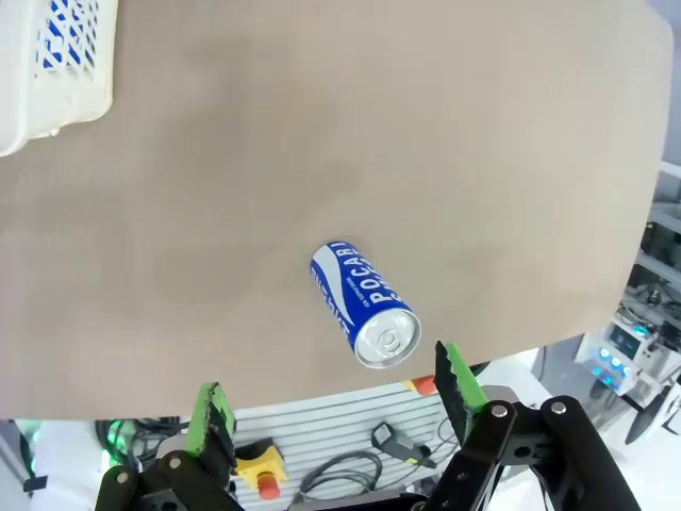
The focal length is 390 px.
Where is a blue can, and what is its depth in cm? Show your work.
Pixel: (363, 305)
Edge pixels: (337, 319), (389, 285)
Apparent span = sqrt((389 - 337)^2 + (319 - 285)^2) = 62 px
Real span: about 4.6 cm
Depth = focal length * real span / apparent span = 390 * 4.6 / 62 = 28.9 cm
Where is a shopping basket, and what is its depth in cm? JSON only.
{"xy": [53, 64], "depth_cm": 14.0}
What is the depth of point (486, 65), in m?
0.340
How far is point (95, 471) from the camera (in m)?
0.436
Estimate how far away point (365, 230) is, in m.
0.377
